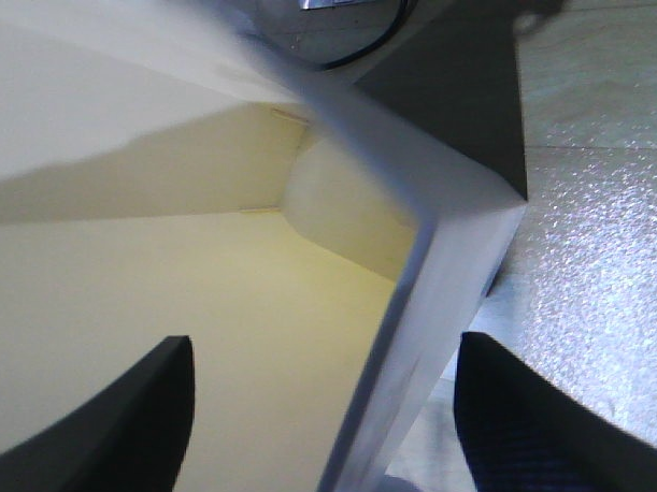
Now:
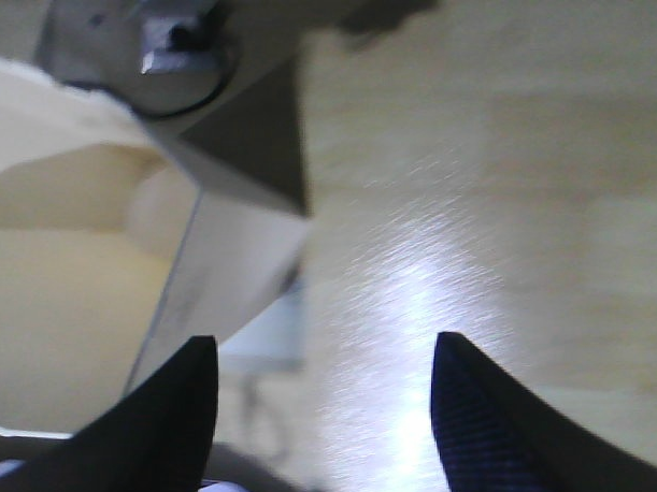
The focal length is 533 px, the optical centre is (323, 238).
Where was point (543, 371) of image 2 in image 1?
out of view
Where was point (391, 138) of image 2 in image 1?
out of view
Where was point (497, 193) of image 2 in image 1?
out of view
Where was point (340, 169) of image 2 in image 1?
[574, 125]
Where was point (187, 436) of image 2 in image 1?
on the gripper
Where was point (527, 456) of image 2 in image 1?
on the gripper
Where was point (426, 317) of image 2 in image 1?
out of view
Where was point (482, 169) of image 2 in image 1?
out of view
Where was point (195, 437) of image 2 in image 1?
on the gripper
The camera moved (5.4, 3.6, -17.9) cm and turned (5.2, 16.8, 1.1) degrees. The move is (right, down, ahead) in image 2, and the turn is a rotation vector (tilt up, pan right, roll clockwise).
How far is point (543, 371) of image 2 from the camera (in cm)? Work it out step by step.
Same point in image 1: out of view, so can't triangulate
Depth by eye: about 66.5 cm
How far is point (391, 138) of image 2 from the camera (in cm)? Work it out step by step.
Same point in image 1: out of view, so can't triangulate
Depth by eye: about 74.2 cm
